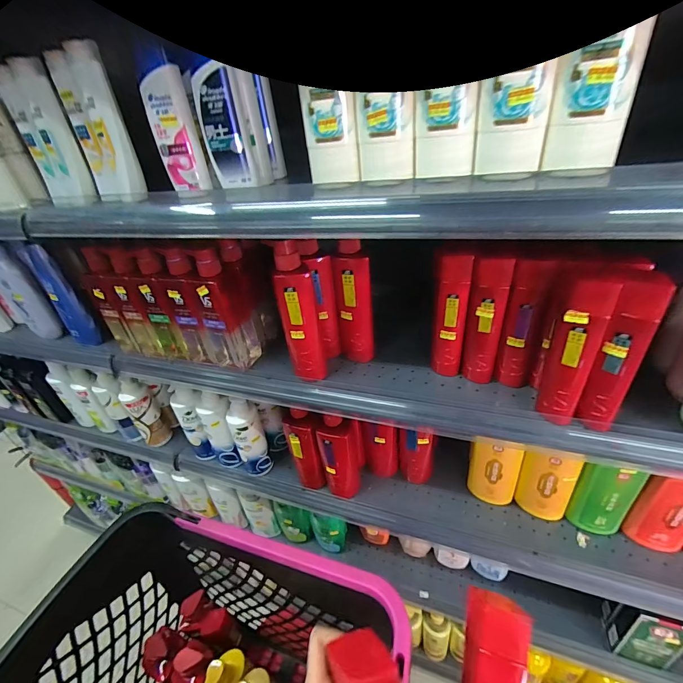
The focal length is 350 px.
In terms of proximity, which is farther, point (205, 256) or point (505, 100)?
point (205, 256)

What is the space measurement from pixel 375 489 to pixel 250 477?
310 mm

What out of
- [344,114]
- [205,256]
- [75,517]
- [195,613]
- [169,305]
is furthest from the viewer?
[75,517]

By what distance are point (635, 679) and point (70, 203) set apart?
4.764 feet

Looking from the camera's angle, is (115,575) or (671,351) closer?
(671,351)

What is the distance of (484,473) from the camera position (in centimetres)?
67.4

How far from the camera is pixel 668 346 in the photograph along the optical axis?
0.476 m

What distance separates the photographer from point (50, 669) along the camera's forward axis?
56.8cm

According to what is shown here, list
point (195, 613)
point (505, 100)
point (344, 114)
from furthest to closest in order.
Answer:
1. point (195, 613)
2. point (344, 114)
3. point (505, 100)

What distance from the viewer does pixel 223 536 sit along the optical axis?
65.0 cm

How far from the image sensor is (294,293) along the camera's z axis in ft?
1.636

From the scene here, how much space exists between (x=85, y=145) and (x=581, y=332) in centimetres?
70.7

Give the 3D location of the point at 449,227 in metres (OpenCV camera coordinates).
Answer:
(0.133, -0.140, 0.434)

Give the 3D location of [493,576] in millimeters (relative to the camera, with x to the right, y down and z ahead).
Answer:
(371, 573, 860)

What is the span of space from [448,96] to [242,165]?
0.267 meters

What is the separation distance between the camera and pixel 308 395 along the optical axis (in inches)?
25.33

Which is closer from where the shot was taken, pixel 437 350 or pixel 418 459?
pixel 437 350

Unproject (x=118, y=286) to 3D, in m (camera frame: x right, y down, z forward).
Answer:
(-0.388, -0.096, 0.615)

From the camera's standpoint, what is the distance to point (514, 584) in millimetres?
885

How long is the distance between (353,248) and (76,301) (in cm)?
60.2

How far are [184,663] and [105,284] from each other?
0.699 m

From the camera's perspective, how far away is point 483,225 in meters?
0.420

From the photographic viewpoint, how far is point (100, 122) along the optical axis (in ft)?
1.531
